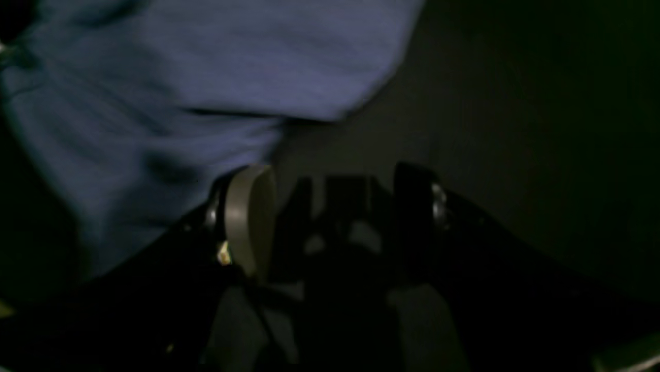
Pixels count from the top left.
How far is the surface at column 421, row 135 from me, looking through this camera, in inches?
10 inches, roughly.
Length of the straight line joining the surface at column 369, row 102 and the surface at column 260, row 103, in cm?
It's about 10 centimeters.
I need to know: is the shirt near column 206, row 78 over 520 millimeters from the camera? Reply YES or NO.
NO
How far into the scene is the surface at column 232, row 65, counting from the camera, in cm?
I'd estimate 24 centimeters.
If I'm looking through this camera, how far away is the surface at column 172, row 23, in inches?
9 inches or so.
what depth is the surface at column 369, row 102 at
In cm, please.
About 27 centimeters.
